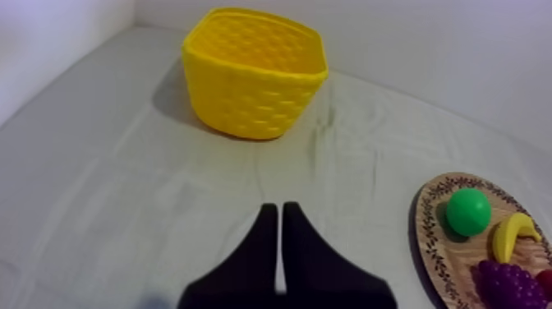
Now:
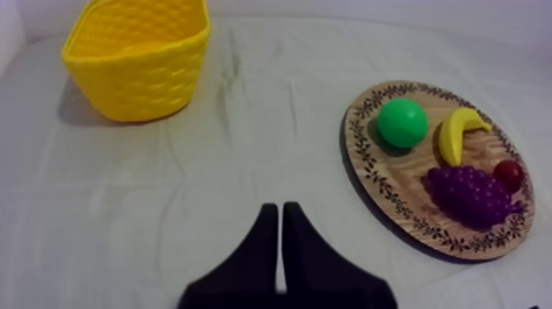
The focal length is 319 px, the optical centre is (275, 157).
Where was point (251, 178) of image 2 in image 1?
[325, 222]
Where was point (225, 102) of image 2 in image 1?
[315, 146]
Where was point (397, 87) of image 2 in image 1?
[468, 180]
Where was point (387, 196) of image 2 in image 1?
[440, 273]
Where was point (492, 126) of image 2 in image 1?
[542, 237]
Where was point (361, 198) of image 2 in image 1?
[417, 269]
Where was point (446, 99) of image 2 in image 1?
[507, 202]
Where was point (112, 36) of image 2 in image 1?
[224, 49]
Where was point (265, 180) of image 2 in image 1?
[337, 227]
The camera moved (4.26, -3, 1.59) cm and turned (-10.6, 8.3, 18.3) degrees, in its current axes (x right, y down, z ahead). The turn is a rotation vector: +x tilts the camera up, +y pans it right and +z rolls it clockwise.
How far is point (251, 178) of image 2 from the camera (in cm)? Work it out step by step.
In image 1: (325, 222)
Lens distortion: small
Without the rotation = (325, 222) rotated by (10.6, -8.3, -18.3) degrees = (287, 151)
Parallax in x = 287 - 251 = 36 px
Pixels from centre = 287 - 275 = 12 px
Depth = (focal length × move right - pixels from centre × move ahead) / parallax = (319 × 4.26 - 12 × 1.59) / 36 = (1358.94 - 19.08) / 36 = 1339.86 / 36 = 37.2 cm
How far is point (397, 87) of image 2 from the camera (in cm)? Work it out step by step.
In image 1: (468, 180)
Lens distortion: too large to triangulate
Depth ≈ 49.7 cm
